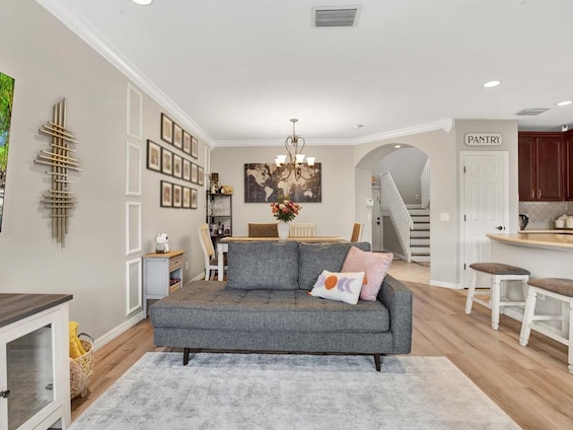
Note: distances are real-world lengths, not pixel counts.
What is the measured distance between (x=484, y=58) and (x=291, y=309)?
9.75 ft

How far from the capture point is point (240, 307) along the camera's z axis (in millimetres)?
2381

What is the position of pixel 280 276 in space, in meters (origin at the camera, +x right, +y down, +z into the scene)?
(-0.06, 0.58, 2.97)

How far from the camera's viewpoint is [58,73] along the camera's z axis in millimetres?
2220

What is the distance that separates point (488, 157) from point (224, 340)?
16.1 ft

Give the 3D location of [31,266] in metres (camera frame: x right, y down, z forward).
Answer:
(-1.62, 0.33, 1.98)

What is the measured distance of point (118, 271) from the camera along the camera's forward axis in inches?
117

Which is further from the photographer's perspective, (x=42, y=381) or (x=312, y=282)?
(x=312, y=282)

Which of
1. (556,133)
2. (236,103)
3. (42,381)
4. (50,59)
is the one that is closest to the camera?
(42,381)

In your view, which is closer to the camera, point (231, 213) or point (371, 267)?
point (371, 267)

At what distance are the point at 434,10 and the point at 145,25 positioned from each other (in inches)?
86.6

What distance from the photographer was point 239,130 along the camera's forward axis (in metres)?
5.60

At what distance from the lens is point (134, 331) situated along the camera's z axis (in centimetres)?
314

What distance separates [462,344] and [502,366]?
425 mm

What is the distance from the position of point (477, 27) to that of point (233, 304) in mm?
2924

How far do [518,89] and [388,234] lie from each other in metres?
5.55

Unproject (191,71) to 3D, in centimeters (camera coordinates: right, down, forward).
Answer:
(-99, -149, 327)

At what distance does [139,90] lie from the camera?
133 inches

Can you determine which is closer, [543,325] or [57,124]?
[57,124]

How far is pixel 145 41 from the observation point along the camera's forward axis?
106 inches

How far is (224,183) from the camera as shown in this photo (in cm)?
641

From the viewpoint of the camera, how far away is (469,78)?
3.52m

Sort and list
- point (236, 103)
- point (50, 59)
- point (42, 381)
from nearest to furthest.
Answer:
point (42, 381)
point (50, 59)
point (236, 103)
